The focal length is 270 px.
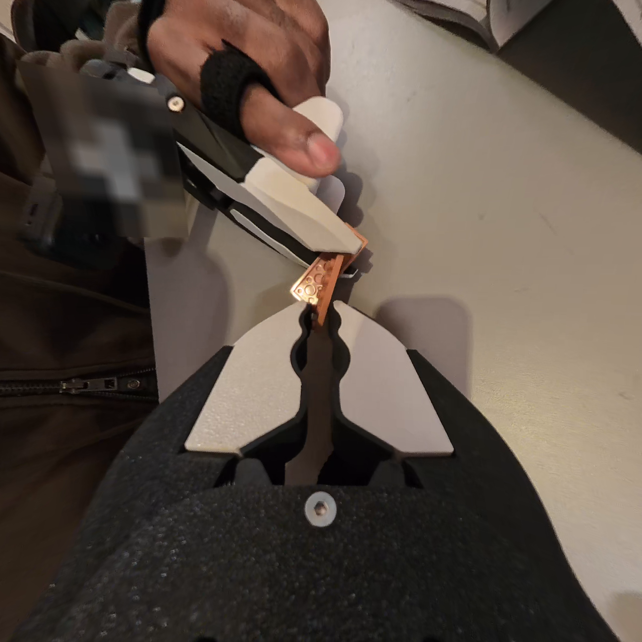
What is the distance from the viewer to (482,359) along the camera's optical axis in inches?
5.15

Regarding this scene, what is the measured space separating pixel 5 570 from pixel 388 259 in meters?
0.28

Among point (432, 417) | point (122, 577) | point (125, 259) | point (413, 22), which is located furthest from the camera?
point (125, 259)

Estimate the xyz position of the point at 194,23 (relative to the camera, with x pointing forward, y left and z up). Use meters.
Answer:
(0.113, 0.053, 0.125)

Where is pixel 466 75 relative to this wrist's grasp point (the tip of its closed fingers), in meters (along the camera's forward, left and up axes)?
(0.016, -0.087, 0.138)

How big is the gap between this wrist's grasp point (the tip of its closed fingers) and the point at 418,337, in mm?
56

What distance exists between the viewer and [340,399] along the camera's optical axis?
0.251 ft

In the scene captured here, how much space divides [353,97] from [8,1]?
4030 mm

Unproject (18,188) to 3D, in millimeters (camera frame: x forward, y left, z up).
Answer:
(208, 234, 102)

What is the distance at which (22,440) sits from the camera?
0.545 feet

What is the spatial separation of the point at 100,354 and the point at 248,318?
0.13 metres

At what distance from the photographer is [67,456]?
0.594 ft

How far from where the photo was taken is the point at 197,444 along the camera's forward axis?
0.211 ft

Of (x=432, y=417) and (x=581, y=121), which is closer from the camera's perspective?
(x=432, y=417)

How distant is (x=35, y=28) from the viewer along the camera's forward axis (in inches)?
11.50

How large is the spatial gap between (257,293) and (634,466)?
0.21 metres

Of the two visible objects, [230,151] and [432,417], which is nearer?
[432,417]

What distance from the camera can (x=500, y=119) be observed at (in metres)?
0.15

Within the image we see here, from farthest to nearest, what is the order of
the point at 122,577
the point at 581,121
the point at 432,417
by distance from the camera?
the point at 581,121 > the point at 432,417 > the point at 122,577

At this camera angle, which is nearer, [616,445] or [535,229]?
[616,445]

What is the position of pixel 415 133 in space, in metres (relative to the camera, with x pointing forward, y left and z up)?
(0.169, -0.059, 0.118)

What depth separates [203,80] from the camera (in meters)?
0.11

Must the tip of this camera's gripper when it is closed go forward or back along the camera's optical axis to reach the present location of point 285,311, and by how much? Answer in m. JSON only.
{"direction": "back", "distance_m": 0.028}

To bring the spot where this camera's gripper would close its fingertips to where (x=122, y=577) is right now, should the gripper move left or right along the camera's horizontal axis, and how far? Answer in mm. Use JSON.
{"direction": "left", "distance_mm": 30}

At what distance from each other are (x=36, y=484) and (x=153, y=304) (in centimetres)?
15.1

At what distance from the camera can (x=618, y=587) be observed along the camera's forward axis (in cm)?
9.8

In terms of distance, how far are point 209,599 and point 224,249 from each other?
8.89 inches
